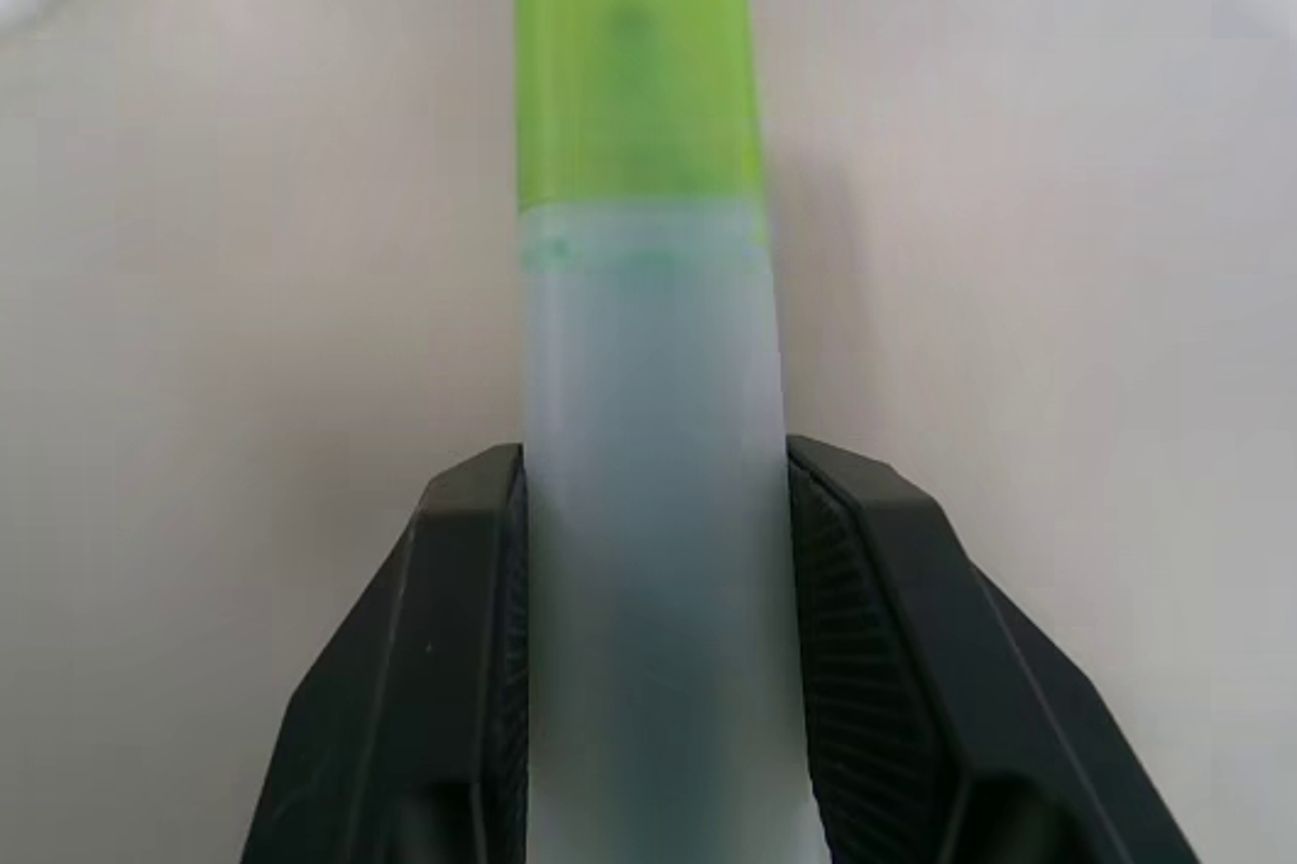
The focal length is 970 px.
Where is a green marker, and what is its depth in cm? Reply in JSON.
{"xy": [674, 821], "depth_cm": 7.8}
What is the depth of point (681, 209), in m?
0.088
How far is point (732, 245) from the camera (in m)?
0.088
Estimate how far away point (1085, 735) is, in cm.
6.0
